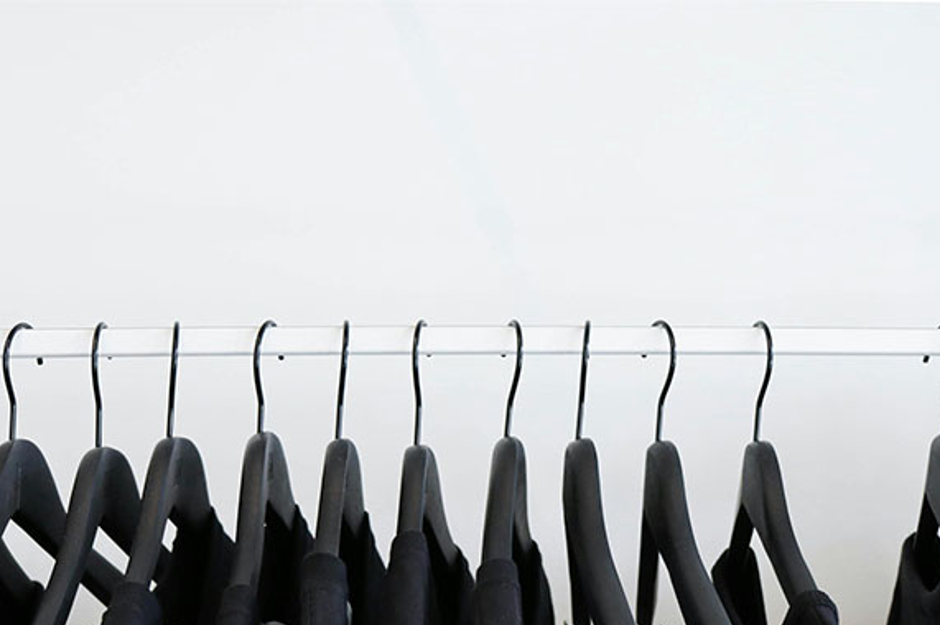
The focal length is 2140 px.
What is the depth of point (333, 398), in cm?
148.1
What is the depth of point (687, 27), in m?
1.529
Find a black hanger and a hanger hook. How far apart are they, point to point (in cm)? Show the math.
Black hanger: at (68, 576), depth ≈ 107.9 cm
Hanger hook: at (417, 387), depth ≈ 117.4 cm
Difference in the image plane ≈ 20.1 cm
Depth difference = 117.4 - 107.9 = 9.5 cm
Total distance = √(difference in the image plane² + depth difference²) = √(20.1² + 9.5²) = 22.2 cm
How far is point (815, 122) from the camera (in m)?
1.527
